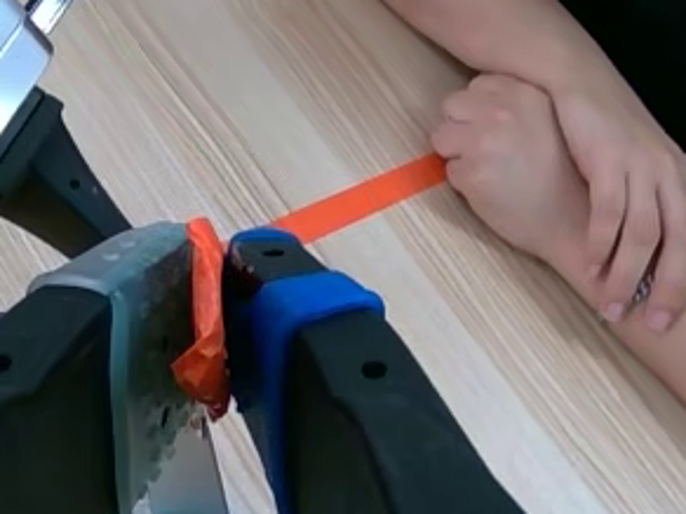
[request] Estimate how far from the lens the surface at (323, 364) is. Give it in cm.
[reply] 9.1 cm.
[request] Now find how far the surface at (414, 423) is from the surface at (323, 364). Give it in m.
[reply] 0.013 m.
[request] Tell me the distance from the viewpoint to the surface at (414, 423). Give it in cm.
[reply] 8.2 cm.
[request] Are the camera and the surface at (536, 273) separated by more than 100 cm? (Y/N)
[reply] N.
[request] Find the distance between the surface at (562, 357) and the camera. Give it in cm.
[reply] 52.2 cm.
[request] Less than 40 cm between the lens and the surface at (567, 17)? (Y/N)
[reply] N.
